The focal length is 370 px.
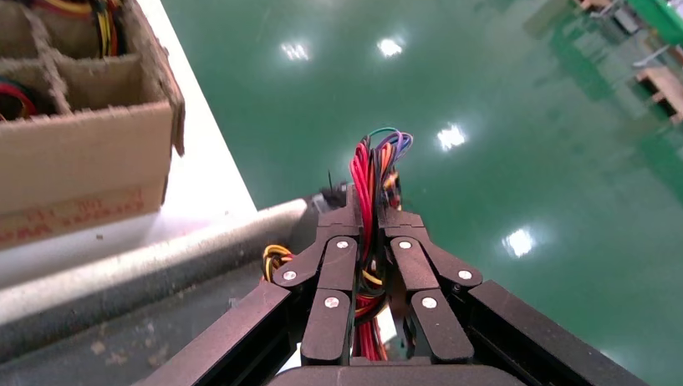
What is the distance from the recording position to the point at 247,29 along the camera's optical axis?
6.300ft

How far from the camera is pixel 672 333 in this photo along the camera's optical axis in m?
2.09

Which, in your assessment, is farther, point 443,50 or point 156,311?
point 443,50

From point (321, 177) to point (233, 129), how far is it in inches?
17.75

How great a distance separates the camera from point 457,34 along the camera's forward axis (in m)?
2.86

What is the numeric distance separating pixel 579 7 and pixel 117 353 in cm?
563.8

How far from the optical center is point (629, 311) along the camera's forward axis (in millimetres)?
2019

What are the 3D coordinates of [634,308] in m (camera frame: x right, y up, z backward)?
(1.670, -0.660, -2.049)

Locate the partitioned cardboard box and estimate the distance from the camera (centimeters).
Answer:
(68, 158), 37.0 centimeters

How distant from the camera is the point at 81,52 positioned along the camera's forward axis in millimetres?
445

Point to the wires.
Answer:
(371, 170)

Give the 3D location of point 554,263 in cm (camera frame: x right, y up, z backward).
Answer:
(115.0, -38.2, -195.1)

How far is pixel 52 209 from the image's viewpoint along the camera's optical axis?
44.7 centimetres

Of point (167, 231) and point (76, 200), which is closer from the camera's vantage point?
point (76, 200)

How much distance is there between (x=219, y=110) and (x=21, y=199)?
1294mm

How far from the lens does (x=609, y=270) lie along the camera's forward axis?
6.974 feet

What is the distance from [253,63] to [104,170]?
5.133 feet

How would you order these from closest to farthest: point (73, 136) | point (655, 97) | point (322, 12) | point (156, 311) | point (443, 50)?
1. point (73, 136)
2. point (156, 311)
3. point (322, 12)
4. point (443, 50)
5. point (655, 97)

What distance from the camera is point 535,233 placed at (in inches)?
78.82
